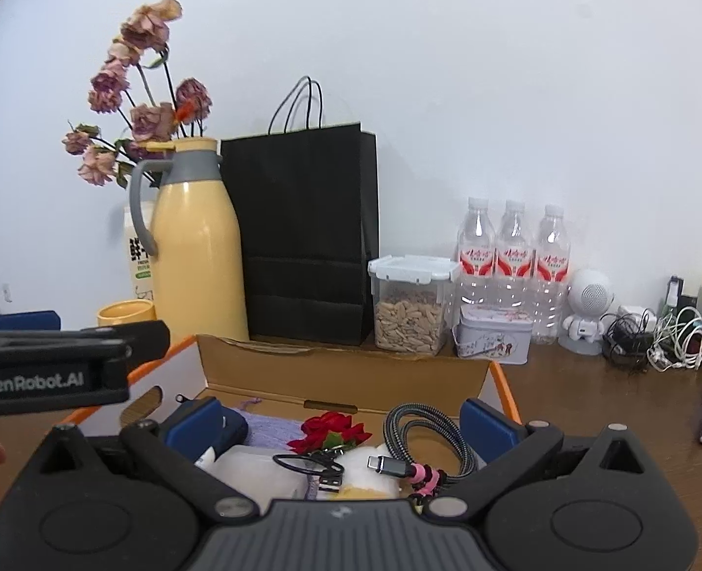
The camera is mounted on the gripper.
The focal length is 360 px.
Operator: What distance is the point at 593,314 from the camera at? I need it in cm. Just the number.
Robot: 49.3
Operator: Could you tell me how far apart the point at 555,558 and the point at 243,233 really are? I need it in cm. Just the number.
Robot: 58.9
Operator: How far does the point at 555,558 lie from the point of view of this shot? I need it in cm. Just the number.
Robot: 3.6
